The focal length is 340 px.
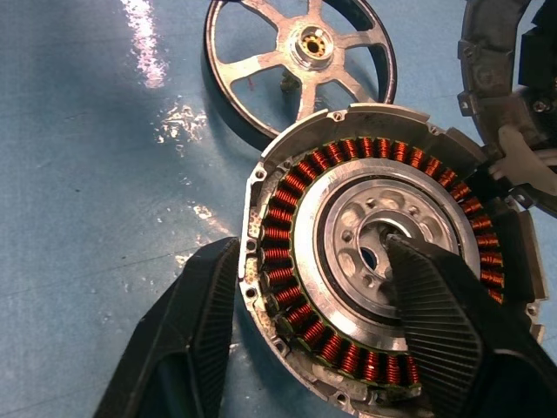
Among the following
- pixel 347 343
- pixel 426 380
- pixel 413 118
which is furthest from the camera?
pixel 413 118

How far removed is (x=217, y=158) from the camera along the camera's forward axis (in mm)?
155

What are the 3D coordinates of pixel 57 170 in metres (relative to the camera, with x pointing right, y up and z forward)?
(-0.090, 0.017, 0.142)

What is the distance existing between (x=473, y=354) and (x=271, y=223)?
0.212ft

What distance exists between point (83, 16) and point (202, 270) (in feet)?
0.566

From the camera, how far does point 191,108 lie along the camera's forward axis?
0.533 feet

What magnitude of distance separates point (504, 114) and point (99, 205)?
0.153m

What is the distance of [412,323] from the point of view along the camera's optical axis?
8.6 cm

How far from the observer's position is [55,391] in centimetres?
11.1

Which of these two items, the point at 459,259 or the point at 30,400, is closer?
the point at 459,259

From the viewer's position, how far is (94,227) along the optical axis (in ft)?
0.442

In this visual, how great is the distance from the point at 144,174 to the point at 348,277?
3.75 inches

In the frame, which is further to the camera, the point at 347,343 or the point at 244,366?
the point at 244,366

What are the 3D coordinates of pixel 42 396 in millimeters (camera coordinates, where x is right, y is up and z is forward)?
(-75, -60, 110)

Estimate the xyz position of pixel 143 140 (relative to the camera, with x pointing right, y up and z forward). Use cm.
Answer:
(-5.8, 3.1, 15.3)

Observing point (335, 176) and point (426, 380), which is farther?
point (335, 176)

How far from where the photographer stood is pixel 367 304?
10.3 cm

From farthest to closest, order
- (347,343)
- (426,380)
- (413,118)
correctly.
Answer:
(413,118) > (347,343) > (426,380)

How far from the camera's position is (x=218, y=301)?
7.4cm

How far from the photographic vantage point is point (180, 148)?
0.154m

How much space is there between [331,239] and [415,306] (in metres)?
0.033

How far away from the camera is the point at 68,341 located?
0.385 feet

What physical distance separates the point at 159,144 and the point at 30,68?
0.075m
